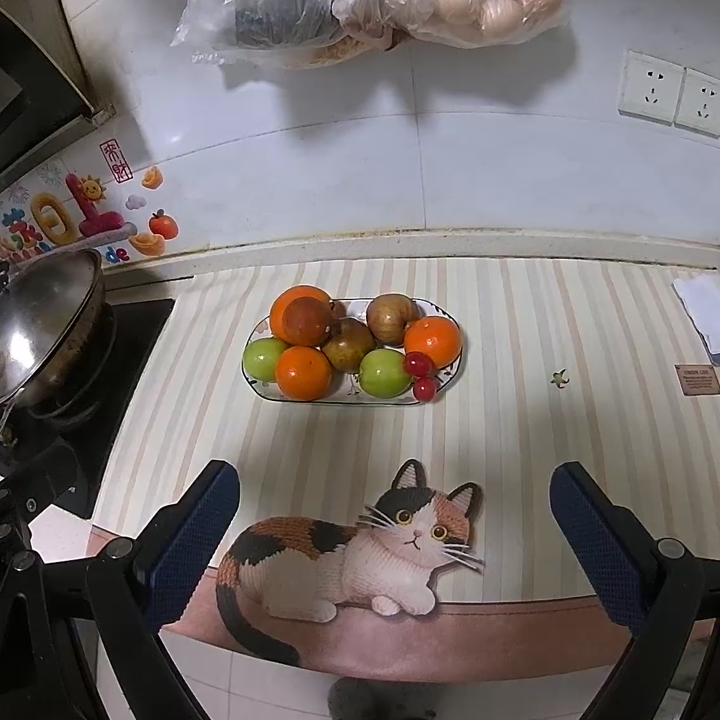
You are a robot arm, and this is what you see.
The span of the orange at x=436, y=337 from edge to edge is 6.4 centimetres.
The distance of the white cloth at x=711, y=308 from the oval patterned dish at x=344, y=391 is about 56.4 centimetres.
